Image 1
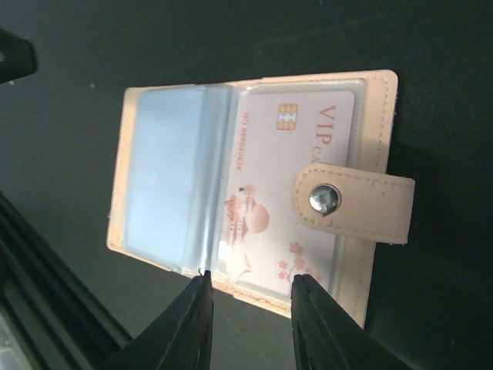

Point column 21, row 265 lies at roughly 10.9 in from the camera.
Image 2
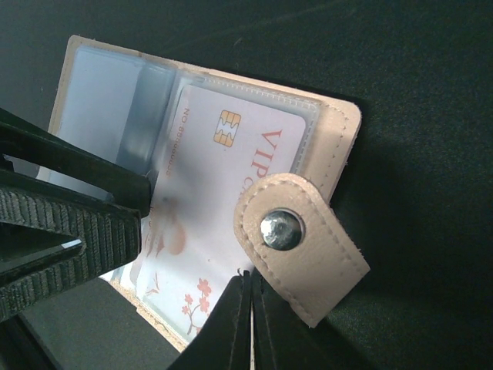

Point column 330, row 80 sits 3.6 in from the camera.
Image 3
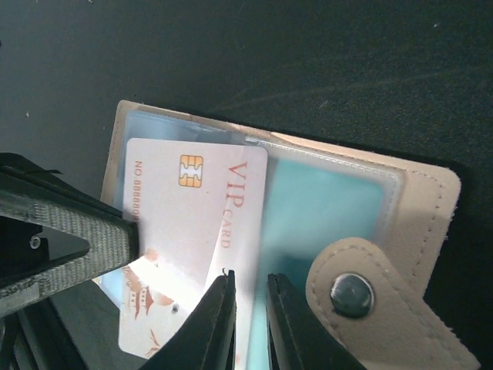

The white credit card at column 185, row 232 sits 4.6 in from the camera.
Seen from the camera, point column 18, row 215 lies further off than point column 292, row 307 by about 1.5 in.
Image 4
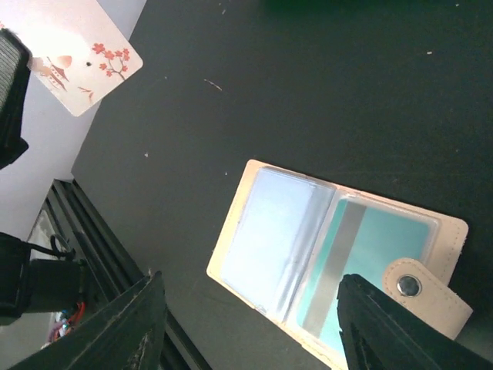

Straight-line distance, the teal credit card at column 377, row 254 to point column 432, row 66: 4.7 in.
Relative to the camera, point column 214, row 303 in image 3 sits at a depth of 2.8 in.
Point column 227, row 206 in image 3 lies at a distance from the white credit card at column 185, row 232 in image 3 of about 0.9 in.
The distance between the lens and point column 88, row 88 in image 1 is 9.1 in.
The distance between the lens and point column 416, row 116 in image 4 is 7.1 in.
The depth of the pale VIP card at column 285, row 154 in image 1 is 5.2 in.
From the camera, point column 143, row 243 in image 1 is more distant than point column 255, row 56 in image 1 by 1.1 in.
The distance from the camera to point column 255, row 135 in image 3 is 4.3 in.
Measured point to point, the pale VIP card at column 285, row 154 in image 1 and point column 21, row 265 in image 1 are 11.0 in apart.
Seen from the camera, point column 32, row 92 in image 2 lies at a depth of 7.7 in.
